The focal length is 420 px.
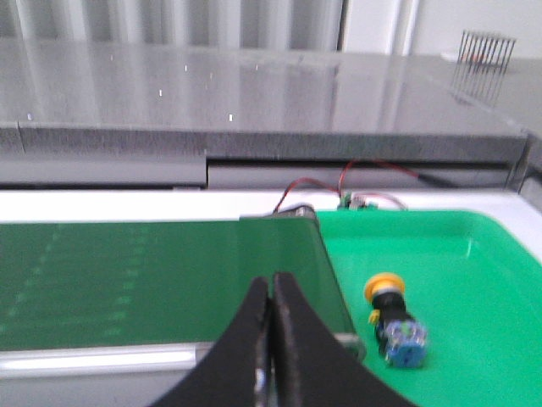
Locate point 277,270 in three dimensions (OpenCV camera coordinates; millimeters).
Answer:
(7, 63, 342)

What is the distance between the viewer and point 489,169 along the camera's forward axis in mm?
624

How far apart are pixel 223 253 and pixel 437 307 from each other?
217mm

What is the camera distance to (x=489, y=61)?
1042 millimetres

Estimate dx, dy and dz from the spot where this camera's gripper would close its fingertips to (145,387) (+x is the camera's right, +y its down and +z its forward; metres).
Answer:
(-0.087, 0.099, 0.169)

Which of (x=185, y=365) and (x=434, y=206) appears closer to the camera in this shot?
(x=185, y=365)

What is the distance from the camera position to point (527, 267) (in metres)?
0.42

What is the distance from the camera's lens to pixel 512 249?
446mm

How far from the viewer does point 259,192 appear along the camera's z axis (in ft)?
1.94

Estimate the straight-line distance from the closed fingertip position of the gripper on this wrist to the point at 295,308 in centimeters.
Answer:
2.6

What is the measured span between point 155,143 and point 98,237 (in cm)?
19.9

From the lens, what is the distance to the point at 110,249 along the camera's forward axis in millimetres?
354

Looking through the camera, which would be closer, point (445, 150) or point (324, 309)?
point (324, 309)

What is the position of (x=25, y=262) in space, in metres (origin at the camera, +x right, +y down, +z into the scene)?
(-0.192, 0.054, 0.334)

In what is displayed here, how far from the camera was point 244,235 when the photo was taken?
381mm

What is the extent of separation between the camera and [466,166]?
622 mm

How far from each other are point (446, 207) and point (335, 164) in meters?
0.16

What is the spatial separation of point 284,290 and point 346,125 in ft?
1.65

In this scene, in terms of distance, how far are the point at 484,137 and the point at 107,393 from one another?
54.3 cm

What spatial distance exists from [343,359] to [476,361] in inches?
13.43

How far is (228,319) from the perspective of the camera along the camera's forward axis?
29.4 centimetres

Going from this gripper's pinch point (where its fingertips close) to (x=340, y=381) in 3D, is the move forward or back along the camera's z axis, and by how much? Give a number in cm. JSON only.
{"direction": "back", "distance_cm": 5.1}

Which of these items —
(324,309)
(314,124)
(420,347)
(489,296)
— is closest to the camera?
(324,309)

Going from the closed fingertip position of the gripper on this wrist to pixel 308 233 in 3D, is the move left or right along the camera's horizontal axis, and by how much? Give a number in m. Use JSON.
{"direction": "right", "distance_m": 0.035}

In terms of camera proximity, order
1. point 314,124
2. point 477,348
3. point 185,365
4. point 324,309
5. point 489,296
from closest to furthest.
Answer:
point 185,365, point 324,309, point 477,348, point 489,296, point 314,124

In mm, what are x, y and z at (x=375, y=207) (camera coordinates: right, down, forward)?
(142, 18, 551)

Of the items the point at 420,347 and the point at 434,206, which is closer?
the point at 420,347
